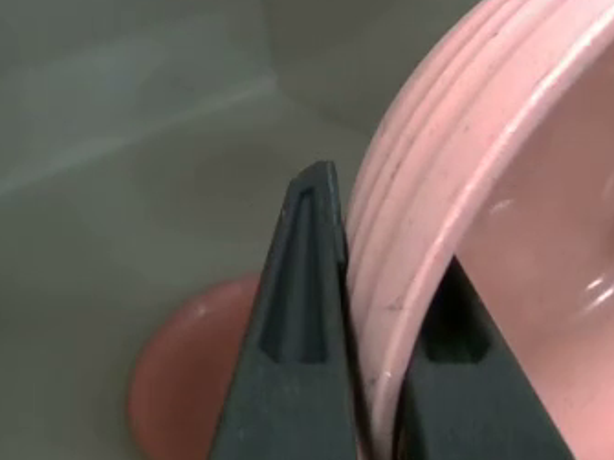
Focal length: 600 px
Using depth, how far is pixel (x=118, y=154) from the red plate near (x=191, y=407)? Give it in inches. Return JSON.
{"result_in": 13.4}
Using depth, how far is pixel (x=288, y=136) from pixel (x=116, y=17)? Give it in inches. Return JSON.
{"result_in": 7.8}
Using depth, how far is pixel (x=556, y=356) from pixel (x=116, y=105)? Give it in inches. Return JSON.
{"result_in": 21.2}
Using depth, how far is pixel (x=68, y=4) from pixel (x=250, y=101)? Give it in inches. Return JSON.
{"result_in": 9.0}
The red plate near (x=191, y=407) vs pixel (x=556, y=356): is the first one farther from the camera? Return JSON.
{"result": true}
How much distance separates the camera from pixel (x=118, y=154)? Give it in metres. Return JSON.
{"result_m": 0.607}
